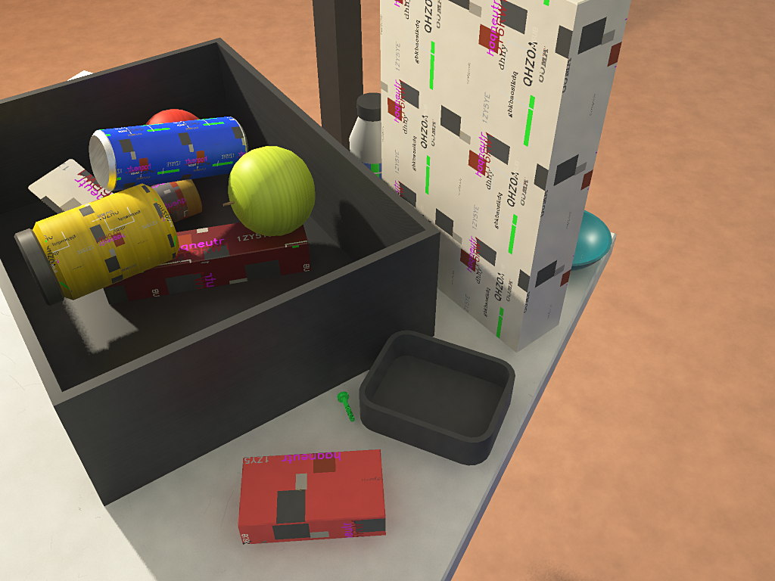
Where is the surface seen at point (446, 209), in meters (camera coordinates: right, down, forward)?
(0.051, -0.069, 0.646)

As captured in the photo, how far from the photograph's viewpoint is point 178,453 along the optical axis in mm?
568

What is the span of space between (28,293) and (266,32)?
2564mm

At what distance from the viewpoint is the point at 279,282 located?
2.365 ft

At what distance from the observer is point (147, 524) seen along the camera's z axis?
0.545 meters

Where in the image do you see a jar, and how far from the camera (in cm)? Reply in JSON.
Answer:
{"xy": [98, 243], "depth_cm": 61.9}

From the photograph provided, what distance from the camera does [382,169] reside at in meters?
0.700

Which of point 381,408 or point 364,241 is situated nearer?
point 381,408

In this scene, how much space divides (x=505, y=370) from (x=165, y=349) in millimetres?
266

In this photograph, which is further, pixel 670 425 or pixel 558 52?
pixel 670 425

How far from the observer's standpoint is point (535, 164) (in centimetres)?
53.4

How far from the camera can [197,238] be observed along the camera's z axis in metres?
0.712

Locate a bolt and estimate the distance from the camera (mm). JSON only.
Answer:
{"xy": [343, 399], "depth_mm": 616}

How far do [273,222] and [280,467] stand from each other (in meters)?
0.225

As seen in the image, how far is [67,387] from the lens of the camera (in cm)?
63.1

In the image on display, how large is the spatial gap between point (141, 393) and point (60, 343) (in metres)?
0.200

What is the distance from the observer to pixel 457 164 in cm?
60.6

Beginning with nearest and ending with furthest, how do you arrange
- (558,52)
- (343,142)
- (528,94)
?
(558,52) < (528,94) < (343,142)

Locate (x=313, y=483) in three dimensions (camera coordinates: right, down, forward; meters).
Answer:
(-0.052, 0.136, 0.538)
